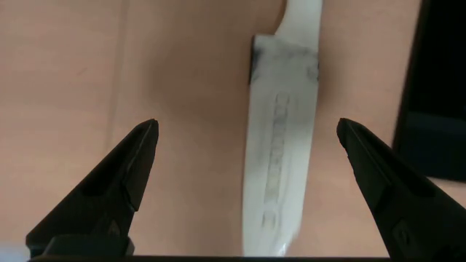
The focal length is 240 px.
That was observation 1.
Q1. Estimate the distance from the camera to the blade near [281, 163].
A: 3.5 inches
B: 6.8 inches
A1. B: 6.8 inches

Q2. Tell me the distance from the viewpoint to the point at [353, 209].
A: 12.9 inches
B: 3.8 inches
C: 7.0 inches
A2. C: 7.0 inches

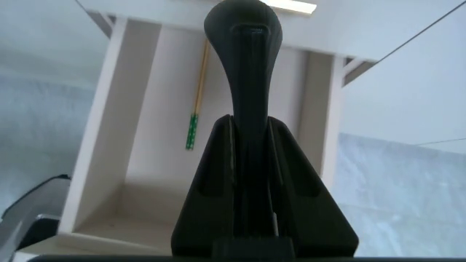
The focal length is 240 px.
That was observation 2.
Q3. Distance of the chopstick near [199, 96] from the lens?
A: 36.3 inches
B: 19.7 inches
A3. B: 19.7 inches

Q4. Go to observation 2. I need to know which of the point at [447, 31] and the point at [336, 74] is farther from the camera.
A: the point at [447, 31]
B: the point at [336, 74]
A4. B: the point at [336, 74]

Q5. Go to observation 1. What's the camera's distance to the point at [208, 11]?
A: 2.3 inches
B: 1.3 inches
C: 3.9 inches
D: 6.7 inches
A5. D: 6.7 inches

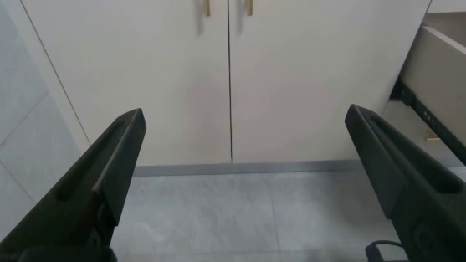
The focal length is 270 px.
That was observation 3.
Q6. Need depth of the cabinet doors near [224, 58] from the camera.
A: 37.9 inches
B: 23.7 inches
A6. B: 23.7 inches

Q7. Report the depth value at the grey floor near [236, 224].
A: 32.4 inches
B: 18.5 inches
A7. A: 32.4 inches

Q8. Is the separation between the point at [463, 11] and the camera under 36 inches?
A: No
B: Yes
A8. B: Yes

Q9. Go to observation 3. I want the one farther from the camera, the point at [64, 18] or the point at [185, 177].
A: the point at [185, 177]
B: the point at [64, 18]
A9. A: the point at [185, 177]

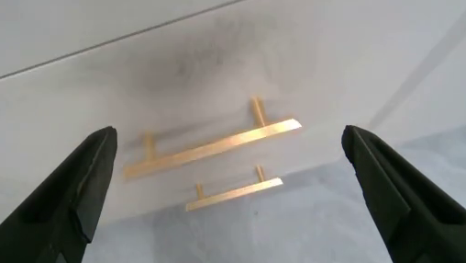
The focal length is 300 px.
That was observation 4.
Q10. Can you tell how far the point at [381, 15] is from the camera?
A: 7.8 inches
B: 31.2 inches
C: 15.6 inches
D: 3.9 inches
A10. A: 7.8 inches

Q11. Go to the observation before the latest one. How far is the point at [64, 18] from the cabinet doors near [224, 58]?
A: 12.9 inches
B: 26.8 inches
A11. A: 12.9 inches

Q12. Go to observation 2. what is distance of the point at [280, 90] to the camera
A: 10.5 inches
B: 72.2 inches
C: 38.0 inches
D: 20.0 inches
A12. D: 20.0 inches

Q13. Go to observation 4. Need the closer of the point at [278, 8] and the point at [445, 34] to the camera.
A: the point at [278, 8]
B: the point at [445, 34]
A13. A: the point at [278, 8]

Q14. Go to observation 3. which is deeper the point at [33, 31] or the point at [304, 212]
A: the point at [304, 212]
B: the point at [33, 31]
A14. A: the point at [304, 212]

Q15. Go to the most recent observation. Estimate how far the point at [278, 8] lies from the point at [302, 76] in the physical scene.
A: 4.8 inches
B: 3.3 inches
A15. B: 3.3 inches

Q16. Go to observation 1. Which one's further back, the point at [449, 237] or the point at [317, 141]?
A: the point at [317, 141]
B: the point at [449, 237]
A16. A: the point at [317, 141]

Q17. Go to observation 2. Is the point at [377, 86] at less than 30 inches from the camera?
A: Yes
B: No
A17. A: Yes

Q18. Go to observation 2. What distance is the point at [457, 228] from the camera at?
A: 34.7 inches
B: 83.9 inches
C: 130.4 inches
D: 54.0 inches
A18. A: 34.7 inches

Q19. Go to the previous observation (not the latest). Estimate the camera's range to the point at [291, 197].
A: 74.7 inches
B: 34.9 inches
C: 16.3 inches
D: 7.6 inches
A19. B: 34.9 inches

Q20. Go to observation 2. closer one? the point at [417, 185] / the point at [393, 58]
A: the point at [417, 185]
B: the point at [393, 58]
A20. B: the point at [393, 58]

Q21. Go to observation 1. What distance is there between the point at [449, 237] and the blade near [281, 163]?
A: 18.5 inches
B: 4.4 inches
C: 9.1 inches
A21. B: 4.4 inches

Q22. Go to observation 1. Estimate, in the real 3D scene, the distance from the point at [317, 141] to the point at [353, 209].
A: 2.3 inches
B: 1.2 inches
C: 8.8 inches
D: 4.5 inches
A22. A: 2.3 inches

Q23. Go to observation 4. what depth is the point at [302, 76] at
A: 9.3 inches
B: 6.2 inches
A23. A: 9.3 inches

